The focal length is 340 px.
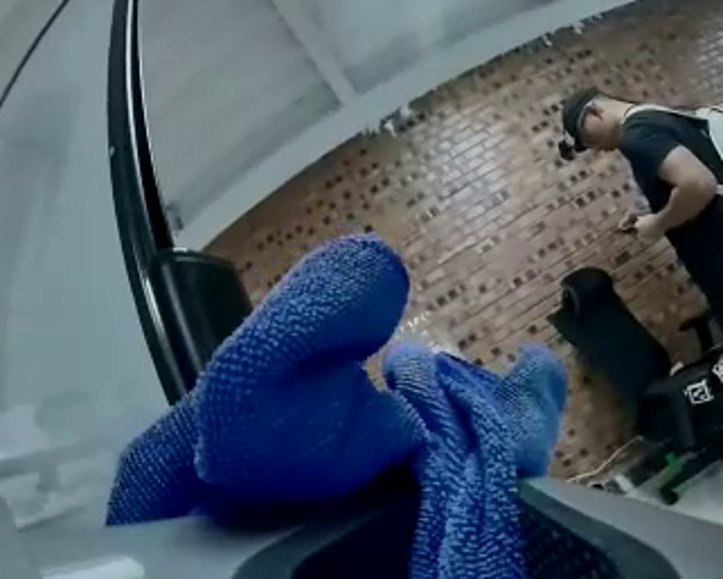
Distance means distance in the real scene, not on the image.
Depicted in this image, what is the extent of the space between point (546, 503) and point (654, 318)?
168.3cm

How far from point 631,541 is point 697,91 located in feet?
7.981

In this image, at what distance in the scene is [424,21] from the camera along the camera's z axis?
173.3 cm

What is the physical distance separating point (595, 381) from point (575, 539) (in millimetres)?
1555

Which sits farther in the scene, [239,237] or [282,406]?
[239,237]

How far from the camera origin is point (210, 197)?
88.03 inches

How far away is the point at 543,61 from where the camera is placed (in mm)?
1569

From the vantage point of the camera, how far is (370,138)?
1861mm

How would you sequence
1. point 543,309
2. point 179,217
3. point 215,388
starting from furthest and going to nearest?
point 179,217 → point 543,309 → point 215,388

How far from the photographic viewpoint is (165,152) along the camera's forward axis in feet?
6.442

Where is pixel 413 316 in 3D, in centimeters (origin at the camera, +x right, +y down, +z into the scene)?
(24.1, 12.8, 162.9)

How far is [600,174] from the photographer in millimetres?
1379

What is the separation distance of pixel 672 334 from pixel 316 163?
2053 millimetres

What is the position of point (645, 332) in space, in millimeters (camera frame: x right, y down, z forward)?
(1128, 161, 1071)

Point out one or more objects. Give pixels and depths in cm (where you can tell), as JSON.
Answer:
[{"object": "person", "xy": [712, 237], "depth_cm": 59.6}, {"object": "cloth", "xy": [327, 397]}]

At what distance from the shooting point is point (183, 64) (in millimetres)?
1564

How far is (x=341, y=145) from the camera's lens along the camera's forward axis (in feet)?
6.309

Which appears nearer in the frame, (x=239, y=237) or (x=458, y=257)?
(x=458, y=257)
